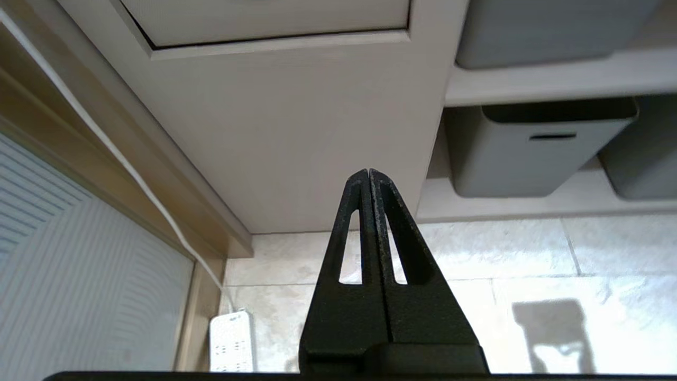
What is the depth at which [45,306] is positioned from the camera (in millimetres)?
394

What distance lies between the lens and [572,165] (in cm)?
67.6

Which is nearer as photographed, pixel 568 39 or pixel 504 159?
pixel 568 39

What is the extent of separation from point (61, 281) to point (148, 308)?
0.619ft

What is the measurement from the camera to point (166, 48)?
0.39 m

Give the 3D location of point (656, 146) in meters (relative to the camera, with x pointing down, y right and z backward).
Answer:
(-0.095, 0.624, -0.668)

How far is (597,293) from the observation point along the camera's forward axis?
0.74 m

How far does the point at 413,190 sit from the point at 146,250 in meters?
0.49

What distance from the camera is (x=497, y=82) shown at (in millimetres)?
489

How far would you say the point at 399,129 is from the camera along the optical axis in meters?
0.51

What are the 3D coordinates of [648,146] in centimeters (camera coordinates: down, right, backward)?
(-9.8, 62.5, -68.5)

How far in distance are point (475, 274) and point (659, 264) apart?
401 millimetres

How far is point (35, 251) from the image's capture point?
15.04 inches

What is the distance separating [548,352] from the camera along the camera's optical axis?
0.70m

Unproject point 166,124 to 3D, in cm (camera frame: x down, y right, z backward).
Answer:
(-9.8, -23.7, -47.6)

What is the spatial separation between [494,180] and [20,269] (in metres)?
0.78

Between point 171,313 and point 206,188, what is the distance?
0.25 meters

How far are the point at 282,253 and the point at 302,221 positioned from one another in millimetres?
110

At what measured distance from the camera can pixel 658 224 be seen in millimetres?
792

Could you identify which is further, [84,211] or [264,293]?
[264,293]

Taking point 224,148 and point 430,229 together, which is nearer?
point 224,148
